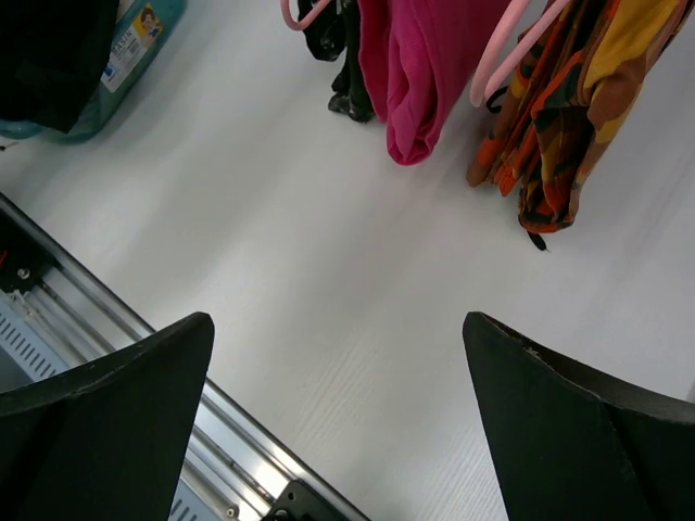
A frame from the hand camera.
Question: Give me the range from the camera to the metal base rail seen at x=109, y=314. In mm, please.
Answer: 506 mm

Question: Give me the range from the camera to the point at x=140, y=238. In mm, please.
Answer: 532 mm

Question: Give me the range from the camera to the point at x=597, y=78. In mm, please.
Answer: 199 mm

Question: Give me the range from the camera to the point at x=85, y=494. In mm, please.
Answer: 76 mm

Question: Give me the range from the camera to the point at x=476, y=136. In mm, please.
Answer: 495 mm

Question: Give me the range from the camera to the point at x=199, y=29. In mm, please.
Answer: 625 mm

